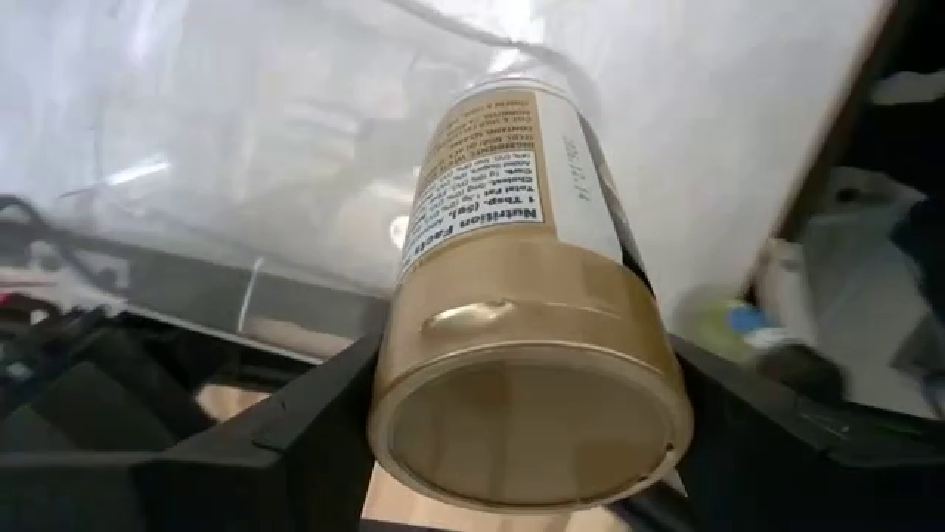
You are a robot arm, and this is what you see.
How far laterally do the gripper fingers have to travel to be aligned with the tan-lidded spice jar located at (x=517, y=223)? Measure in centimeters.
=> left 0.2
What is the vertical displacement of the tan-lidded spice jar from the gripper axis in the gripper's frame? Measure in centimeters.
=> up 3.2
